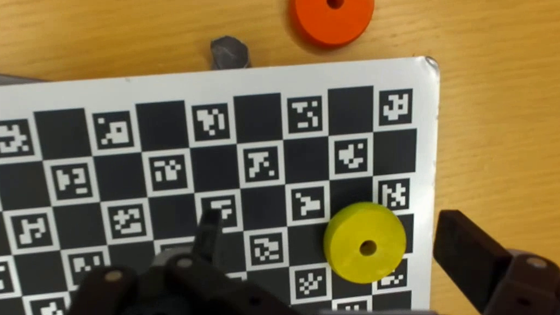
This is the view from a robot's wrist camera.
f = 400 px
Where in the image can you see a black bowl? black bowl not found
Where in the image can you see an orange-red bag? not found
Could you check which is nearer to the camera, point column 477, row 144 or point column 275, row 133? point column 275, row 133
